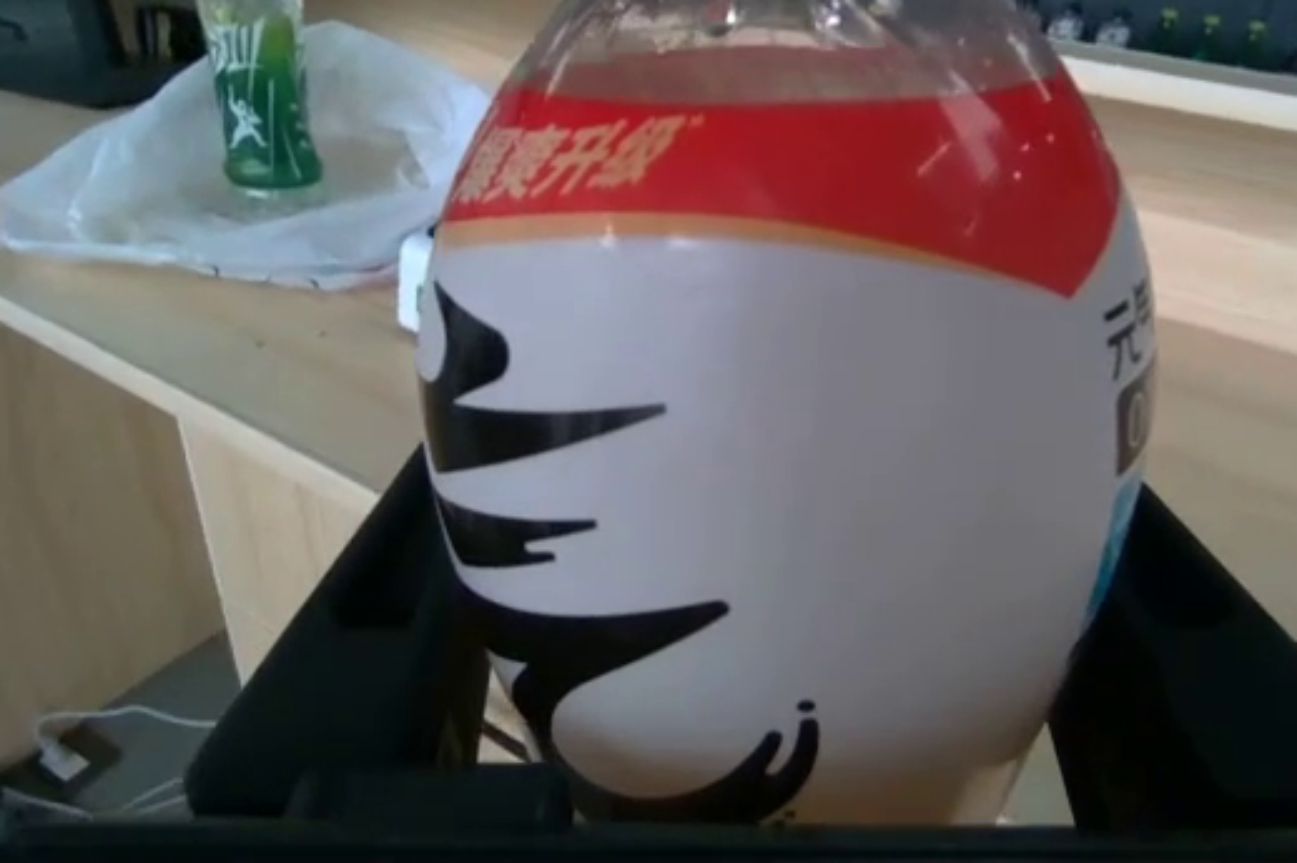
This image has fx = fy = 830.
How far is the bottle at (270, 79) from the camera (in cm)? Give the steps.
Real span ≈ 6.0 cm
Edges: (217, 88), (301, 75)
Span in pixels = √((301 − 217)² + (88 − 75)²) = 85 px
Depth = focal length × real span / span in pixels = 830 × 6.0 / 85 = 58.6 cm
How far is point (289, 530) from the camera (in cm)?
40.4
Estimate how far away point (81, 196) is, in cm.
54.4
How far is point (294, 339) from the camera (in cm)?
47.6
